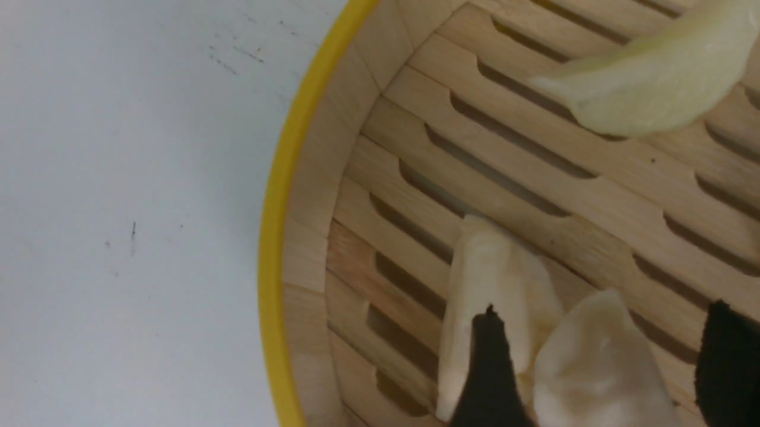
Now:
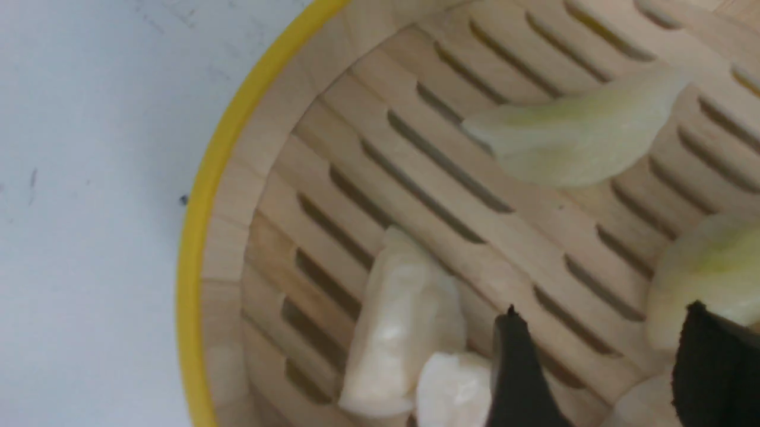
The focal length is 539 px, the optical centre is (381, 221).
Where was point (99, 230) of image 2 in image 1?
[188, 262]
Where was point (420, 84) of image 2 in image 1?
[481, 61]
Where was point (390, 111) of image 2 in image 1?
[453, 95]
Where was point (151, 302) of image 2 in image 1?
[242, 326]
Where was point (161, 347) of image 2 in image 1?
[256, 371]
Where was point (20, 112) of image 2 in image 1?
[112, 166]
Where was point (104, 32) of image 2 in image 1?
[177, 80]
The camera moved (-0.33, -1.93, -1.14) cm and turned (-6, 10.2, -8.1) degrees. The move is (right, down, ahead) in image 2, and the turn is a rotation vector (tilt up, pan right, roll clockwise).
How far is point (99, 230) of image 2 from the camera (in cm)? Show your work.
Match in image 1: (188, 262)
Lens distortion: small
With the camera's turn undone = (188, 262) rotated by (6, -10.2, 8.1) degrees = (71, 169)
Shift in y = 169 - 230 = -61 px
Pixels from centre = 169 - 221 = -52 px
Depth = (focal length * move down - pixels from centre * move ahead) / shift = (539 * (-1.93) - (-52) * (-1.14)) / (-61) = (-1040.27 - 59.28) / (-61) = -1099.55 / (-61) = 18.0 cm
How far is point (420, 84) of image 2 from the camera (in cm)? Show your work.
Match in image 1: (481, 61)
Lens distortion: small
With the camera's turn undone = (481, 61) rotated by (6, -10.2, 8.1) degrees = (412, 11)
Shift in y = 11 - 84 = -73 px
Pixels from centre = 11 - 221 = -210 px
Depth = (focal length * move down - pixels from centre * move ahead) / shift = (539 * (-1.93) - (-210) * (-1.14)) / (-73) = (-1040.27 - 239.4) / (-73) = -1279.67 / (-73) = 17.5 cm
